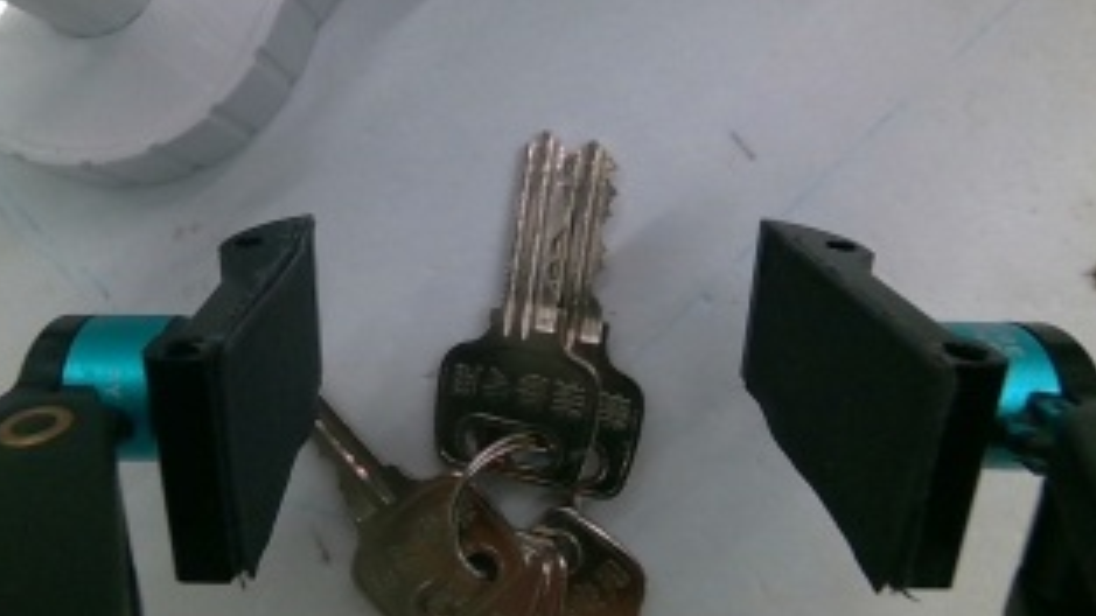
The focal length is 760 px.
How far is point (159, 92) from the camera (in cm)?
10.8
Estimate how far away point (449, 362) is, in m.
0.115
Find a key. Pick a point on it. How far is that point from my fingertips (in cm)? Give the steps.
Where the fingertips would meet: at (527, 285), depth ≈ 11.4 cm
Key: at (432, 593), depth ≈ 11.2 cm
Ahead = object depth - fingertip depth = 11.2 - 11.4 = -0.2 cm
Right of the fingertips ≈ -1.4 cm
Down from the fingertips ≈ 4.6 cm
Distance = sqrt(ahead^2 + right^2 + down^2) = sqrt((-0.2)^2 + (-1.4)^2 + 4.6^2) = 4.8 cm
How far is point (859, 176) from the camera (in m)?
0.116
